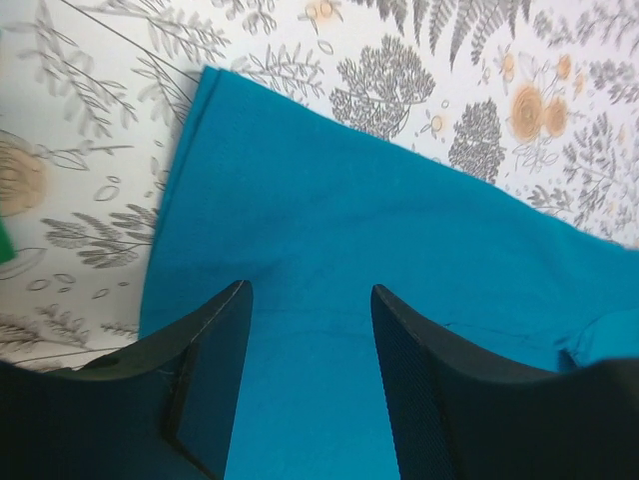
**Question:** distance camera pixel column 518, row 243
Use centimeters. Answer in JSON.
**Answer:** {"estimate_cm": 29.2}

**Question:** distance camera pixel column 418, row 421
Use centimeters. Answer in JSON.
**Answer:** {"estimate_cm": 7.9}

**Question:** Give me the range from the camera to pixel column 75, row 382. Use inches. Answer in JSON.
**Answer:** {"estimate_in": 1.6}

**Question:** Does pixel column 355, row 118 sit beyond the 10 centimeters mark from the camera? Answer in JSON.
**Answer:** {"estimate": true}

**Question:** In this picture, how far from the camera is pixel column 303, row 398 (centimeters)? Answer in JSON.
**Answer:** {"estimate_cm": 21.9}

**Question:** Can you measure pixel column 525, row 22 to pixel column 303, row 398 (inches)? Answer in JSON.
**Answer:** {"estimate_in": 11.3}

